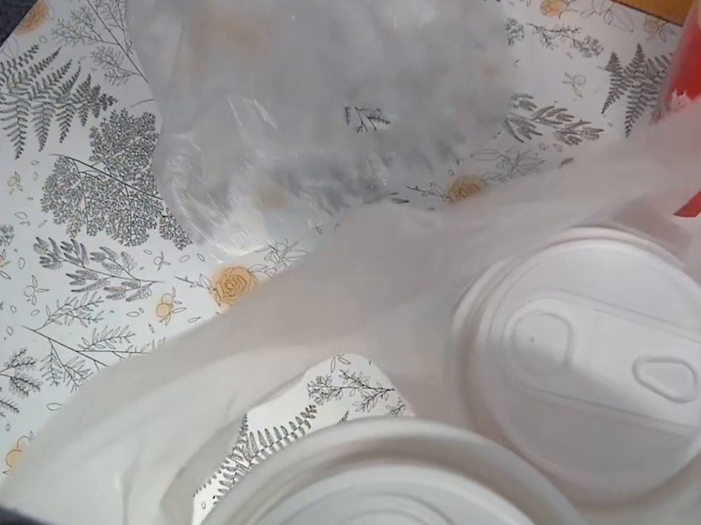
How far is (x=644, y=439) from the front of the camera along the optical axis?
15.9cm

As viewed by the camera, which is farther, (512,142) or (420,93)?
(420,93)

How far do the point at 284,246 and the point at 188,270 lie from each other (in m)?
0.071

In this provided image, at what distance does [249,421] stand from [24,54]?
14.50 inches

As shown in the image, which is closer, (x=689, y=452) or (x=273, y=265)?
(x=689, y=452)

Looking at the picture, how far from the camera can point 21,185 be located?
0.458m

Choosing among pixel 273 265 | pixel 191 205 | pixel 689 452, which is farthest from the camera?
pixel 191 205

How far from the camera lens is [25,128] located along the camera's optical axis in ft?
1.576

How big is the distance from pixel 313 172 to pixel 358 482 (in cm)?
33.9

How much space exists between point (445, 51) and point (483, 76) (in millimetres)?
36

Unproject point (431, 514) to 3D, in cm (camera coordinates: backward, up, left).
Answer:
(-8.7, -3.9, -1.4)

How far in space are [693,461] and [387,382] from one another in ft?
0.664

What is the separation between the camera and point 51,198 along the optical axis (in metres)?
0.449

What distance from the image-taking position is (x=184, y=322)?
1.266ft

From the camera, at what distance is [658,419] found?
6.31 inches

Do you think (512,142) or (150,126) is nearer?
(512,142)

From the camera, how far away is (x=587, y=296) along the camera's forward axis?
17.8cm

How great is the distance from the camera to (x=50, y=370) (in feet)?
1.284

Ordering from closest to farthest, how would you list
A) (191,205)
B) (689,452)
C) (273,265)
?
(689,452)
(273,265)
(191,205)

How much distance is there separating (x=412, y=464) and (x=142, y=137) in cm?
42.0

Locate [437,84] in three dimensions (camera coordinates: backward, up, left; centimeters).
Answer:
(-42.5, 12.1, -6.7)

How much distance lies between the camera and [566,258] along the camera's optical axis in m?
0.183

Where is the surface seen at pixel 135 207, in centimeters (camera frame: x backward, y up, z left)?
(-43.1, 3.5, 15.8)
